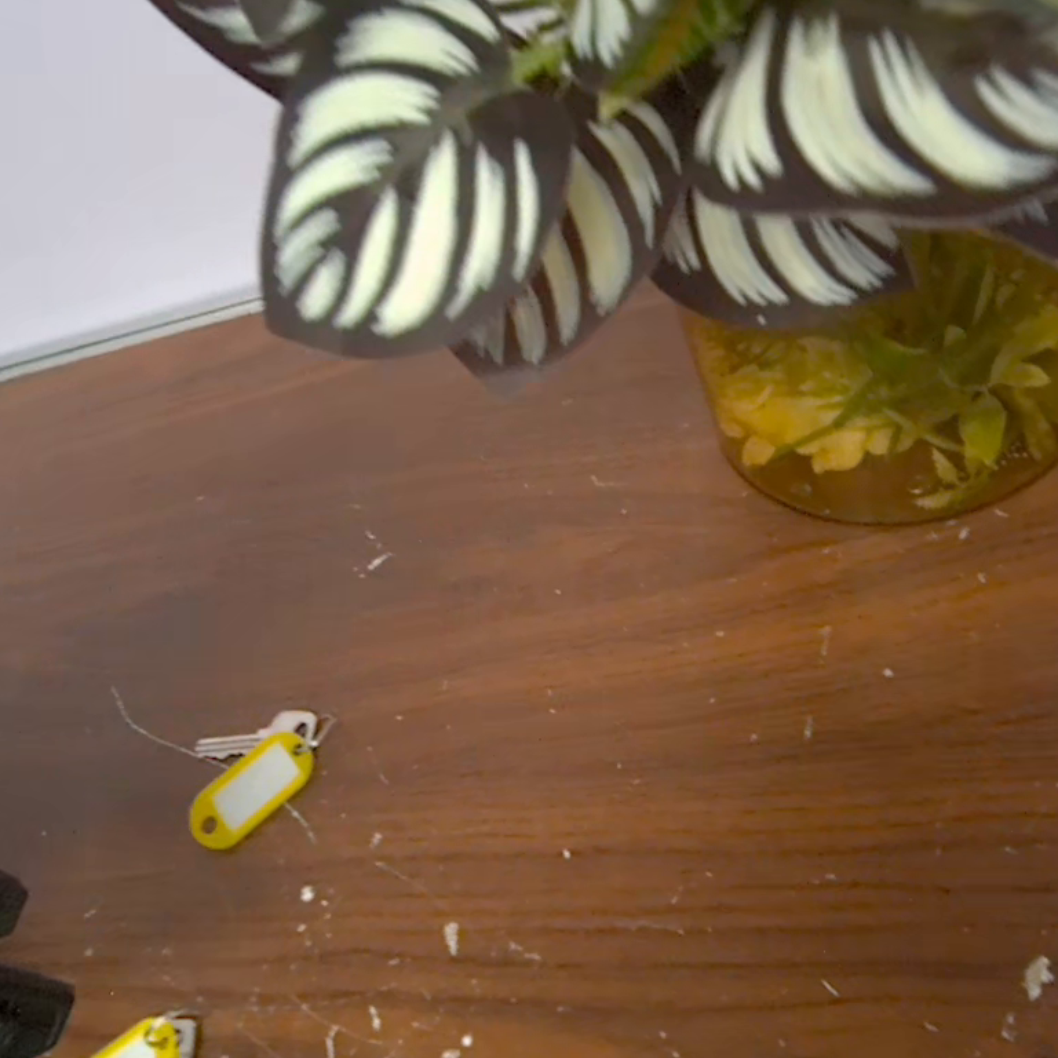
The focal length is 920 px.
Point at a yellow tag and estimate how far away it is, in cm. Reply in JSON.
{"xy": [245, 795], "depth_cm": 34.1}
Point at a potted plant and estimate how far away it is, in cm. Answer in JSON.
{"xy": [779, 37], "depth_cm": 12.0}
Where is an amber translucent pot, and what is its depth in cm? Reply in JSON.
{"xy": [889, 416], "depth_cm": 28.9}
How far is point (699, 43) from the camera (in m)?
0.129
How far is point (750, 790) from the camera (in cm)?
28.8
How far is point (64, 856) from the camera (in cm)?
36.3
